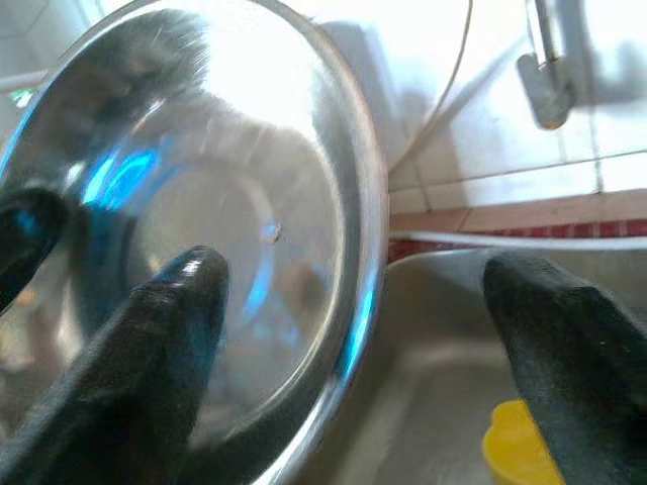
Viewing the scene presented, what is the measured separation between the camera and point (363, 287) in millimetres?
88

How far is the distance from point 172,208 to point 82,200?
4.5 centimetres

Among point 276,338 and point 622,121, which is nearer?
point 276,338

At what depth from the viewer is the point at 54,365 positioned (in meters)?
0.16

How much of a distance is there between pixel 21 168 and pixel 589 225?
16.81 inches

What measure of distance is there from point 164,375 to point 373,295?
4.4 cm

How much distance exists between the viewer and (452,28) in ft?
1.36

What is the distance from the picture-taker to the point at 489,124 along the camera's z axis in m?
0.44

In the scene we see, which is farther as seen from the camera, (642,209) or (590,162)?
(590,162)

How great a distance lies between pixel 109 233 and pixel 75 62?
69mm

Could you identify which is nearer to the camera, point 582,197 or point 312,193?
point 312,193

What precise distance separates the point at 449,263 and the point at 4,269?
39.1cm

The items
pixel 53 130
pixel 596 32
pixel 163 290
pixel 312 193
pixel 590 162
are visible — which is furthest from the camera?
pixel 590 162

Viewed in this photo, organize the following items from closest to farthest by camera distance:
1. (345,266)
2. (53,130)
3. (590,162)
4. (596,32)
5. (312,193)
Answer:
(345,266) < (312,193) < (53,130) < (596,32) < (590,162)

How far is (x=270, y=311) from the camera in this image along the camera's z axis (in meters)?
0.13

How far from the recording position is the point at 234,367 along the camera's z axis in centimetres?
13.3

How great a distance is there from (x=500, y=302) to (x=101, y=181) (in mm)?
167

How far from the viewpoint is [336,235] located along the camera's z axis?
0.12 m

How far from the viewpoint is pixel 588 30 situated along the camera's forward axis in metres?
0.36

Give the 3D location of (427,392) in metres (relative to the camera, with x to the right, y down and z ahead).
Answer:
(0.120, 0.178, 0.465)

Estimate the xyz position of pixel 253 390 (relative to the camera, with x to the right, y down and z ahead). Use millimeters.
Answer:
(-22, 48, 128)

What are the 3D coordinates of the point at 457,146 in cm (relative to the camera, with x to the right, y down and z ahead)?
(15.7, -10.7, 47.3)

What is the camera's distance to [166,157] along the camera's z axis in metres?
0.17
